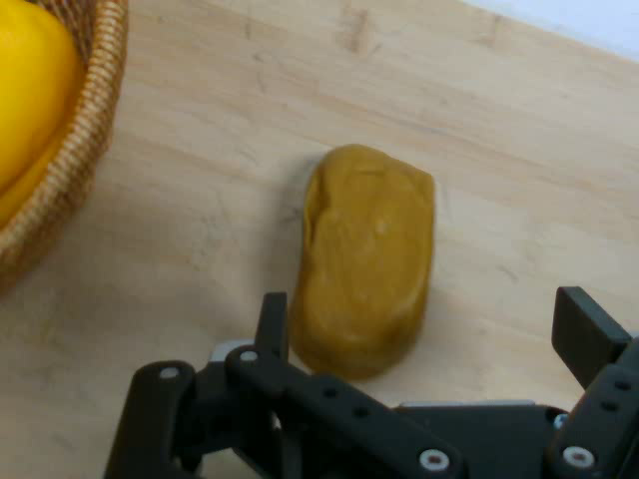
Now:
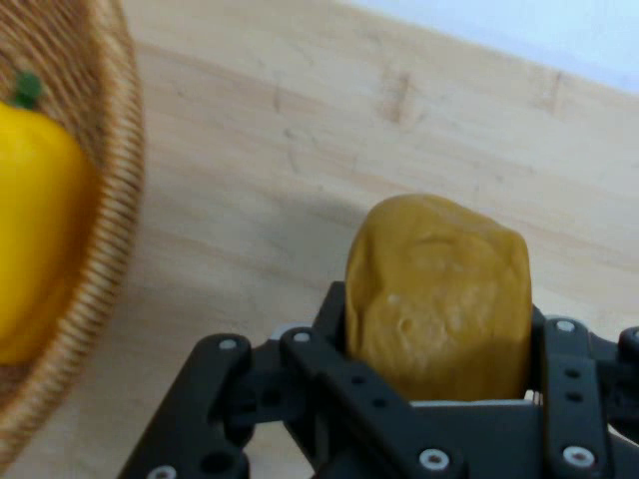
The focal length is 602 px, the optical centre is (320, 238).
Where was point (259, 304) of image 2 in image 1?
[227, 204]
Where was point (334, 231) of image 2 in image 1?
[296, 143]
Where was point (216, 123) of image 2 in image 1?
[192, 45]
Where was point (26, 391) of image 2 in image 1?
[18, 219]
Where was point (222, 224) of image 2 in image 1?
[195, 133]
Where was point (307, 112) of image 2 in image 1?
[274, 39]
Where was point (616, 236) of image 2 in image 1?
[545, 155]
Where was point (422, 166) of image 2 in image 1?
[376, 90]
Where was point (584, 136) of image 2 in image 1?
[519, 69]
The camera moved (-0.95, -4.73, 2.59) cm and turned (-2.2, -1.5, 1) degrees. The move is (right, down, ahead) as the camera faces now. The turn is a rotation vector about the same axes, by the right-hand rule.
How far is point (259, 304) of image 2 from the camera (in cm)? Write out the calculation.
Same point in image 1: (227, 204)
Lens distortion: small
Corrected for the turn = (227, 204) rotated by (2.2, 1.5, -1) degrees = (242, 182)
Parallax in y = 182 − 304 = -122 px
Pixels from centre = 182 − 238 = -56 px
Depth = (focal length × move down − pixels from centre × move ahead) ÷ parallax = (602 × (-4.73) − (-56) × 2.59) ÷ (-122) = (-2847.46 − (-145.04)) ÷ (-122) = -2702.42 ÷ (-122) = 22.2 cm
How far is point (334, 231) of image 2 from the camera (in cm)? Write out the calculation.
Same point in image 1: (296, 143)
Lens distortion: small
Corrected for the turn = (296, 143) rotated by (2.2, 1.5, -1) degrees = (310, 120)
Parallax in y = 120 − 231 = -111 px
Pixels from centre = 120 − 238 = -118 px
Depth = (focal length × move down − pixels from centre × move ahead) ÷ parallax = (602 × (-4.73) − (-118) × 2.59) ÷ (-111) = (-2847.46 − (-305.62)) ÷ (-111) = -2541.84 ÷ (-111) = 22.9 cm
